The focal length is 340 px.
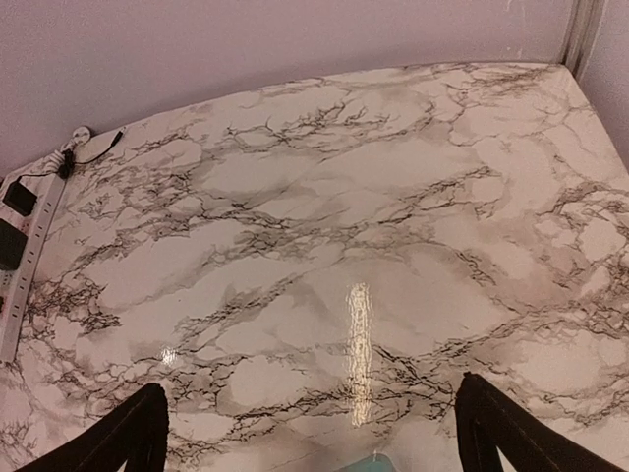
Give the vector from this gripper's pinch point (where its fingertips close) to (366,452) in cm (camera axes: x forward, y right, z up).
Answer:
(11.8, 4.3, -10.9)

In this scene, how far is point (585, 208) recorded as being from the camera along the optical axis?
24.8cm

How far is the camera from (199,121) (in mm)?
431

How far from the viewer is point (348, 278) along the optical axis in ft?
0.92

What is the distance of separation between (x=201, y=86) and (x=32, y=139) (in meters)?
0.41

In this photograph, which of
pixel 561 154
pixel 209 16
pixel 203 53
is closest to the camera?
pixel 561 154

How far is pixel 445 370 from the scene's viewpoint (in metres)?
0.23

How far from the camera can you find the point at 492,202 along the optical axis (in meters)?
0.28

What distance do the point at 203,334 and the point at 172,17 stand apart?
373 mm

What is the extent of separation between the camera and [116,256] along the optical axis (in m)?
0.36

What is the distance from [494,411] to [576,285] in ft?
0.76

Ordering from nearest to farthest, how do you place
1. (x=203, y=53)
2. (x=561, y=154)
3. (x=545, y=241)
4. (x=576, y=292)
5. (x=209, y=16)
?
(x=576, y=292), (x=545, y=241), (x=561, y=154), (x=209, y=16), (x=203, y=53)

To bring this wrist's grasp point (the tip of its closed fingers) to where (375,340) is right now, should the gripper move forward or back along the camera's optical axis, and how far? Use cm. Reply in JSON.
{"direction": "forward", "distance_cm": 15.7}

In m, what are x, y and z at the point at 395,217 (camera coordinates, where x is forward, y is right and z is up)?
(0.295, 0.079, 0.014)

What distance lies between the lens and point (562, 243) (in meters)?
0.24

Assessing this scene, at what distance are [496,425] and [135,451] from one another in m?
0.10

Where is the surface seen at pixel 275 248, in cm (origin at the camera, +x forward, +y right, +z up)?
(31.0, -2.8, -1.3)

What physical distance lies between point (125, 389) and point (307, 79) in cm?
42.4

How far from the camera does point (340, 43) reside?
0.39 metres

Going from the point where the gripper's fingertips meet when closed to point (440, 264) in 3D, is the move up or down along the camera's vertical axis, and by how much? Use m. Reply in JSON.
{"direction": "up", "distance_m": 0.027}

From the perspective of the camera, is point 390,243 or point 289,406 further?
point 390,243

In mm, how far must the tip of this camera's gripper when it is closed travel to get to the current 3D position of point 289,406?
170

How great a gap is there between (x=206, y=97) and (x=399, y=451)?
489mm

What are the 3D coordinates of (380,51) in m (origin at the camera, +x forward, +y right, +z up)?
(0.392, 0.097, 0.236)

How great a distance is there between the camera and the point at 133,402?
0.256ft

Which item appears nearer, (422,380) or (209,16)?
(422,380)

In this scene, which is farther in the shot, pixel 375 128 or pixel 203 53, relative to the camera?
pixel 203 53
